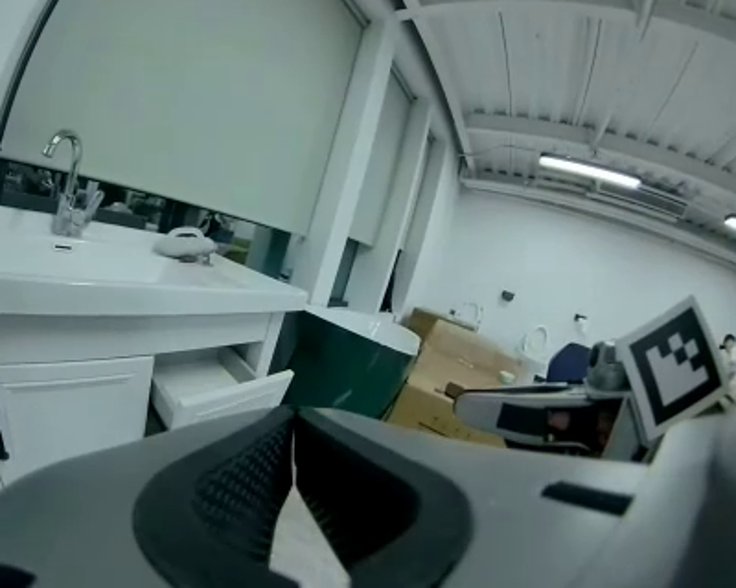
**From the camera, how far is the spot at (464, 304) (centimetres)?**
444.4 centimetres

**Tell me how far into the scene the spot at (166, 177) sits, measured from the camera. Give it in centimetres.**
82.5 centimetres

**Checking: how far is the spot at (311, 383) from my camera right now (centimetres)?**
121.9 centimetres

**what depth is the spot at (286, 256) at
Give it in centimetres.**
205.5 centimetres

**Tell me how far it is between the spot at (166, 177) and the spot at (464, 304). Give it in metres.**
4.315 metres

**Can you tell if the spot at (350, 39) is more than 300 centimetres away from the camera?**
no

